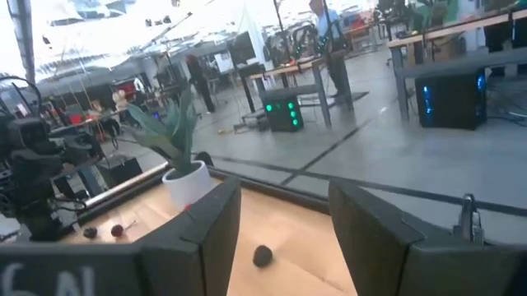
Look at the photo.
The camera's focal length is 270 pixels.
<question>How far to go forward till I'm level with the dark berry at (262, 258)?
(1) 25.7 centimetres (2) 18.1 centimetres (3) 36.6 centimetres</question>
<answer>2</answer>
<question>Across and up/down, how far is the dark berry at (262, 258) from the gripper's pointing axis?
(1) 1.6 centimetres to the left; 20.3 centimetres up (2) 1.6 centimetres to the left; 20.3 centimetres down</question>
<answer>2</answer>
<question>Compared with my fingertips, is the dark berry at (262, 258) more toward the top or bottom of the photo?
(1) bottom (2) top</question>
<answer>1</answer>
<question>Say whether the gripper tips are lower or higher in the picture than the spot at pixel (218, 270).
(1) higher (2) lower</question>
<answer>1</answer>
